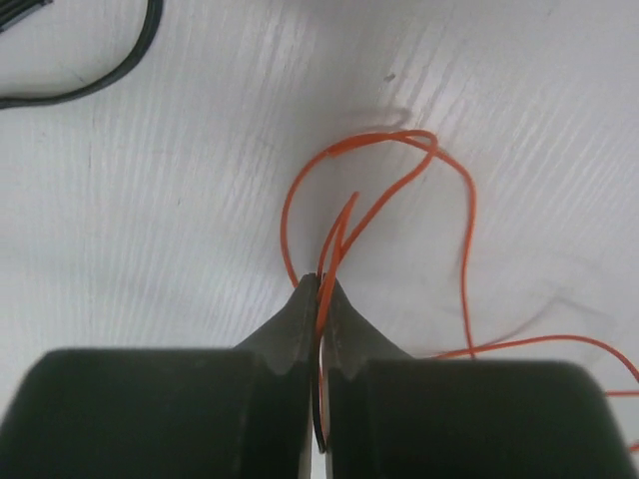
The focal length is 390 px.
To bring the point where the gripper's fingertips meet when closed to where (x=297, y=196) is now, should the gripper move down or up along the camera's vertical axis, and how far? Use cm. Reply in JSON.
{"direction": "up", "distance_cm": 3.5}

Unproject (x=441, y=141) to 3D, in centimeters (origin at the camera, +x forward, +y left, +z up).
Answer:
(13.2, -4.1, 3.5)

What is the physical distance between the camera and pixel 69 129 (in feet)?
0.440

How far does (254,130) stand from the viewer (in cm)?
13.2

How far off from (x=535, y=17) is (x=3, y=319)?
239 millimetres

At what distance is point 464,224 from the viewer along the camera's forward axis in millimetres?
145

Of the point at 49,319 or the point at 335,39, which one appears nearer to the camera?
the point at 335,39

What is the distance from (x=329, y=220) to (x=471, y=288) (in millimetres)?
65

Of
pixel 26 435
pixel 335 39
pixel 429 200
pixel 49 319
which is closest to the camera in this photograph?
pixel 26 435

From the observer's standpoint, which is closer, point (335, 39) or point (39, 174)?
point (335, 39)

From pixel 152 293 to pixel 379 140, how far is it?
113 millimetres

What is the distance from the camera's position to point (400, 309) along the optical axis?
164mm

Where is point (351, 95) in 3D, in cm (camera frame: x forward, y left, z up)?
(12.6, -1.0, 4.9)

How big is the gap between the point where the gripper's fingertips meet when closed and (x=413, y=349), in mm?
58

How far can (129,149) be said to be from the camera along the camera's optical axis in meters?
0.137

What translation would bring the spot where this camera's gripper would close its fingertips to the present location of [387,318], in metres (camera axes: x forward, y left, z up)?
(0.017, -0.030, -0.014)

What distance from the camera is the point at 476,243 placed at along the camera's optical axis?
0.149 m

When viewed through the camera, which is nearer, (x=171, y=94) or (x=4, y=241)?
(x=171, y=94)

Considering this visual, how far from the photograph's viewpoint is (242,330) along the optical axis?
0.173 meters

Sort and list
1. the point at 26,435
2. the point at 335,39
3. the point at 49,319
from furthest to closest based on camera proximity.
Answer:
the point at 49,319, the point at 335,39, the point at 26,435

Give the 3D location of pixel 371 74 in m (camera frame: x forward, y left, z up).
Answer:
(0.123, -0.016, 0.054)

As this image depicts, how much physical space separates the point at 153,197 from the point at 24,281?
2.96 inches

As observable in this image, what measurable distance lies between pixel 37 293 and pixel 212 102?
11.8 centimetres

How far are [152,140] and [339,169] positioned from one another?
0.066 meters

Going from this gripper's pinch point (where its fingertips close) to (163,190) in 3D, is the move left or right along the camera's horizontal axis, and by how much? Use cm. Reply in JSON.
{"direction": "left", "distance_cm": 5.7}

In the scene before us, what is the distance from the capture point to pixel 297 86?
0.126 metres

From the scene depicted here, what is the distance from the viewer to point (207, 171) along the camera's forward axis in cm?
14.0
